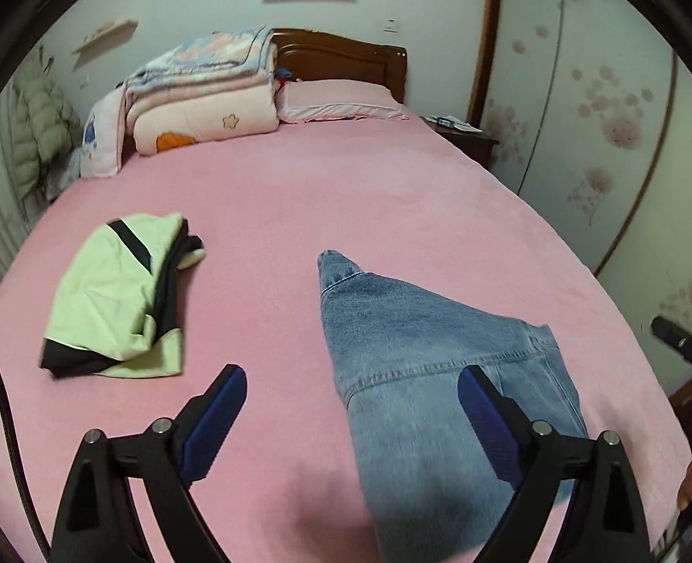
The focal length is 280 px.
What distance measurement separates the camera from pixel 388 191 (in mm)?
627

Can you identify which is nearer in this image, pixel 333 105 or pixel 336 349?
pixel 336 349

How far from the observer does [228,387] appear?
9.0cm

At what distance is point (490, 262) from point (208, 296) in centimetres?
47.8

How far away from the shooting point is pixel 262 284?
1.307ft

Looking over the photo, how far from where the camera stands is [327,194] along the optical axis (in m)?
0.601

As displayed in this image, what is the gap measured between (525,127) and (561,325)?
1446 millimetres

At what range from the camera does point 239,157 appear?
2.534ft

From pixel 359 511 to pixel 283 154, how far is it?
859 millimetres

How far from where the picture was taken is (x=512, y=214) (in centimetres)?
61.1

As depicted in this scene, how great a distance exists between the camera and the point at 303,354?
318 mm

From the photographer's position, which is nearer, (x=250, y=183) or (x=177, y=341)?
(x=177, y=341)

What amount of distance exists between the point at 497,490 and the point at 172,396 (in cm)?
34.9

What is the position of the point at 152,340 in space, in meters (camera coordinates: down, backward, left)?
(0.071, -0.281, 0.241)

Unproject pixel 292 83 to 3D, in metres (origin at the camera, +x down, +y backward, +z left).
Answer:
(-1.056, -1.193, 0.285)

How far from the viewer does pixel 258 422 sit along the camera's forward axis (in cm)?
25.3

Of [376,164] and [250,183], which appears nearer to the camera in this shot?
[250,183]

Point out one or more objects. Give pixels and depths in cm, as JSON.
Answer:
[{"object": "wooden headboard", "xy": [346, 60], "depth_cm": 119.5}, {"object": "folded jeans", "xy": [423, 374], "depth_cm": 25.1}, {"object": "pillow", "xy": [341, 99], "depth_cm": 112.5}]
